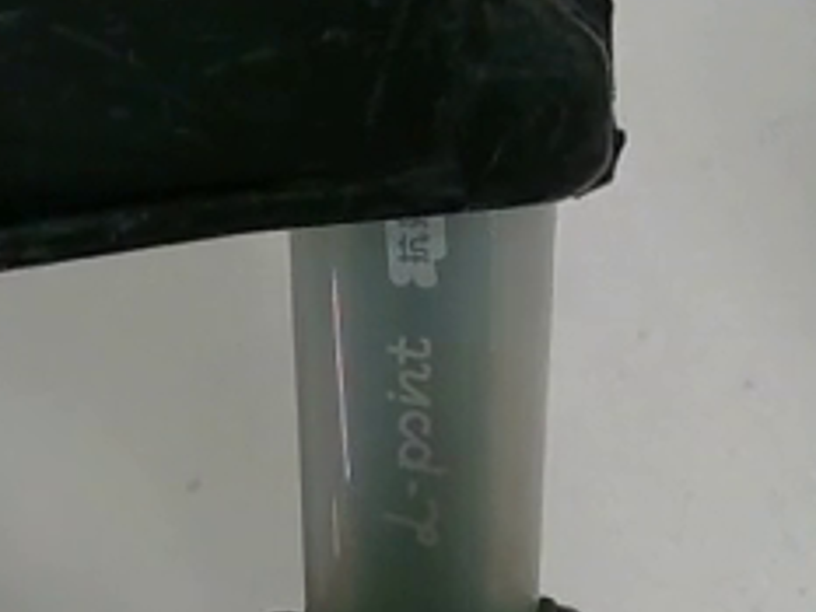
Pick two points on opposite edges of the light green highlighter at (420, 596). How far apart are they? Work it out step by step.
Physical span ~ 2.2 cm
Edges: (309, 596), (537, 596)
Span in pixels = 537 - 309 = 228 px
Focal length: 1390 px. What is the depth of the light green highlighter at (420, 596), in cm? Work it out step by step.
Depth = focal length * physical span / span in pixels = 1390 * 2.2 / 228 = 13.4 cm
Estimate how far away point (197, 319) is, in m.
0.356
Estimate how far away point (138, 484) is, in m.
0.362
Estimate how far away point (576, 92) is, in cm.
11.0
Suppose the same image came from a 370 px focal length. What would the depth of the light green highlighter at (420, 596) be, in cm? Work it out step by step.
Depth = focal length * physical span / span in pixels = 370 * 2.2 / 228 = 3.6 cm
